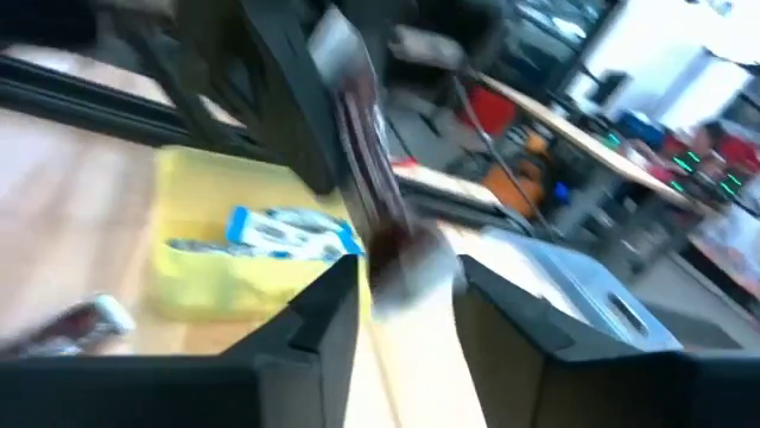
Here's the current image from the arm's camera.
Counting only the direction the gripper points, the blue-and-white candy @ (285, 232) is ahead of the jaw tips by 21.6cm.
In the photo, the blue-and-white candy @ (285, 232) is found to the left of the gripper.
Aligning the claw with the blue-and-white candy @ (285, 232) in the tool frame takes 9.2cm to the left and 8.0cm down.
